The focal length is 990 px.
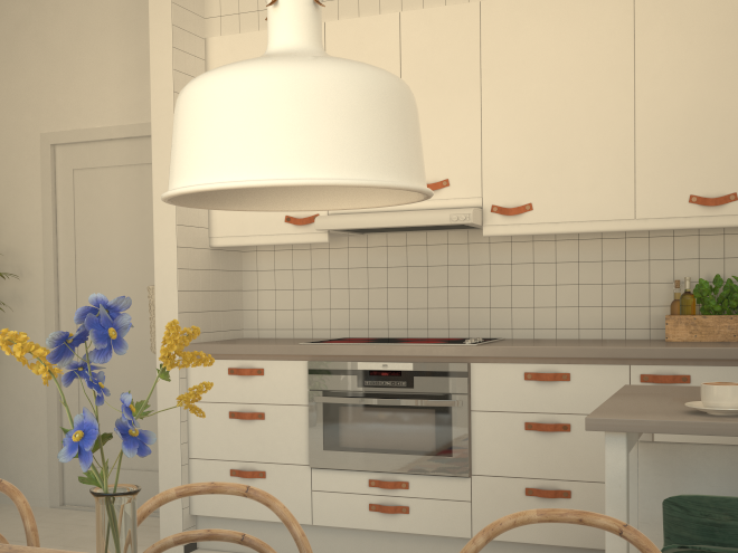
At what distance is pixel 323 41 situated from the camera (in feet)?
14.3

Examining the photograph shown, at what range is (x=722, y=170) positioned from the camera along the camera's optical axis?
150 inches

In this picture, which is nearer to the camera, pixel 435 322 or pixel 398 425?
pixel 398 425

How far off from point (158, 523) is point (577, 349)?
238cm

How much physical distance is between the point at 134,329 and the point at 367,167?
14.9ft

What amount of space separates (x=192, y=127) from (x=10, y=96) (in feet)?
16.5

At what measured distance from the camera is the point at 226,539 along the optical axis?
5.22ft

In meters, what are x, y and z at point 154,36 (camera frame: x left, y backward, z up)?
(0.94, -4.35, 1.05)

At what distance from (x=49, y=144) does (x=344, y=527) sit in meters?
2.65

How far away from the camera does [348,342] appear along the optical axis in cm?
417

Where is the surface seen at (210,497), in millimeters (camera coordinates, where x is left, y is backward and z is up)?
(696, -4293, -975)

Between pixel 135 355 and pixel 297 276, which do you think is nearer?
pixel 297 276

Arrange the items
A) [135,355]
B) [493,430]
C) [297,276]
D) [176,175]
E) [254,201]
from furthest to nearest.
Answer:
[135,355]
[297,276]
[493,430]
[254,201]
[176,175]

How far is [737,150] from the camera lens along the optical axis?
3.79 m

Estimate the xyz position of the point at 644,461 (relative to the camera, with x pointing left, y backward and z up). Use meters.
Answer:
(-0.69, -2.51, -0.47)

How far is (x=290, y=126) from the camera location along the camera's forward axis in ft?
2.43

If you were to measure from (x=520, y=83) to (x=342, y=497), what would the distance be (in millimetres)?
1838

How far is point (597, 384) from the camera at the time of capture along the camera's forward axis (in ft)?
12.2

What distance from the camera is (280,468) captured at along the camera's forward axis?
13.7 feet

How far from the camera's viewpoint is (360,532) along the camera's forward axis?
4104 mm

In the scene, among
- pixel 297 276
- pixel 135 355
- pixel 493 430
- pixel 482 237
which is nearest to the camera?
pixel 493 430

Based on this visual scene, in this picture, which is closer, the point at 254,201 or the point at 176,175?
the point at 176,175

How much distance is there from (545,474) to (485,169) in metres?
1.25
